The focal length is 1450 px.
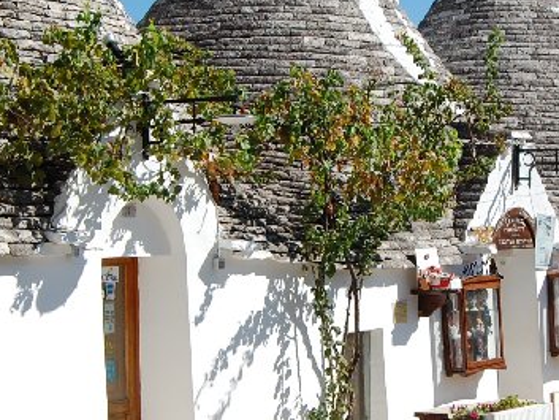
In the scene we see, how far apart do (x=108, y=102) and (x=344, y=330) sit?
13.5 feet

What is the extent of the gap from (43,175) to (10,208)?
0.53 m

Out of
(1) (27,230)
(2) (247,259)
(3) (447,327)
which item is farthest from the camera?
(3) (447,327)

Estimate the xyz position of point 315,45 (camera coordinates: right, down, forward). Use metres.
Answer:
(0.45, -2.05, 18.04)

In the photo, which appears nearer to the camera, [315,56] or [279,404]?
[279,404]

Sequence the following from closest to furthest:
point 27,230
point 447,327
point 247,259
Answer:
point 27,230 < point 247,259 < point 447,327

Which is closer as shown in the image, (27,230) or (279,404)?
(27,230)

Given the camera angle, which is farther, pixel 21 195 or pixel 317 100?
pixel 317 100

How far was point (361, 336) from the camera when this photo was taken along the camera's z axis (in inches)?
640

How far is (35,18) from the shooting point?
46.3ft

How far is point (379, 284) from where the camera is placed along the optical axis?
16121 mm

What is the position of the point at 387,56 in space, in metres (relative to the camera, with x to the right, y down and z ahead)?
(1.38, -1.96, 18.53)

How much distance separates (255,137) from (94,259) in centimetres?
248

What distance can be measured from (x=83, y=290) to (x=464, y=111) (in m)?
6.66

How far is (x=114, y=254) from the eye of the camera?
13.3 metres

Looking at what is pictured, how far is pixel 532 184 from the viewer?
63.2 ft

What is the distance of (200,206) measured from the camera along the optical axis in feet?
45.8

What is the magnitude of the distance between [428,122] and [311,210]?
208cm

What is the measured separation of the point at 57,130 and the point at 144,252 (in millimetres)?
1770

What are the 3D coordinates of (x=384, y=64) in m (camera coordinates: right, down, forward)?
(1.32, -1.84, 18.36)

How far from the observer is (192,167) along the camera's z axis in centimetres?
1384

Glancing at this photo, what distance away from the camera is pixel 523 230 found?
60.7ft

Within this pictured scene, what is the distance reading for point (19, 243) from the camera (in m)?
12.0
